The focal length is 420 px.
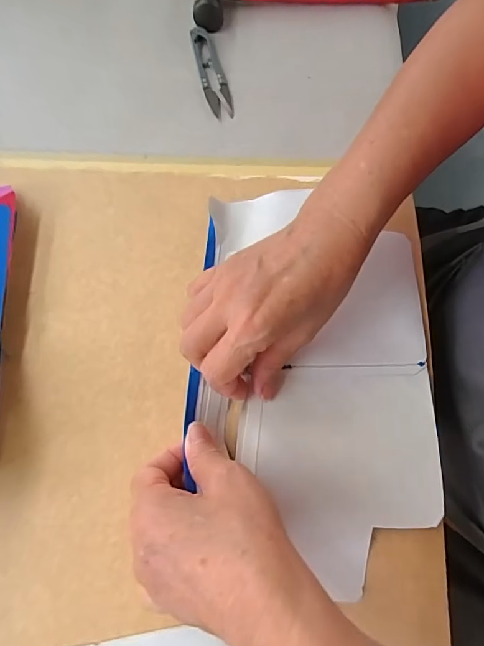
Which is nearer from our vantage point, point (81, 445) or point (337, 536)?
point (337, 536)

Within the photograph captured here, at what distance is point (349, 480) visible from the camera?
27.1 cm

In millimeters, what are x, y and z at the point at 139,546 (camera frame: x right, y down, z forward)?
(-48, 111, 223)

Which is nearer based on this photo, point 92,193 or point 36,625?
point 36,625

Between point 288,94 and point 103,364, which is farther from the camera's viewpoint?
point 288,94

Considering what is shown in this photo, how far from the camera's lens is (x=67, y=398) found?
32.2 cm

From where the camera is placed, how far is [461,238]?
0.323m

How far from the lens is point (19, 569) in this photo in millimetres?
296

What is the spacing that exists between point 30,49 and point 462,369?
472 millimetres

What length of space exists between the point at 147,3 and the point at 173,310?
301 mm

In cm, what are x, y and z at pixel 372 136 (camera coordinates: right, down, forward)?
(8.7, -12.3, 25.9)

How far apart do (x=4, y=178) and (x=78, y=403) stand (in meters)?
0.206

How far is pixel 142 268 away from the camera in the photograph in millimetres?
346

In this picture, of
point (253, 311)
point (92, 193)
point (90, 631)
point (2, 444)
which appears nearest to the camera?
point (253, 311)

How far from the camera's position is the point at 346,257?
0.799ft

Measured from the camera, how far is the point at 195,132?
384 millimetres

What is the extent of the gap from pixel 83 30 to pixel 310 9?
0.724ft

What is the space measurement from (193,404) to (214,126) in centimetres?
24.9

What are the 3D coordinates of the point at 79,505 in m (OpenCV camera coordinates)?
(-0.103, 0.120, 0.301)

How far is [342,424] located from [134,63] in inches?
14.53

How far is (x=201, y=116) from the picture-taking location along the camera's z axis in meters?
0.384

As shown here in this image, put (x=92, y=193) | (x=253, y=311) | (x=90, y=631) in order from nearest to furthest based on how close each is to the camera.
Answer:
1. (x=253, y=311)
2. (x=90, y=631)
3. (x=92, y=193)

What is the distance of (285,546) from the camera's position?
0.196 m
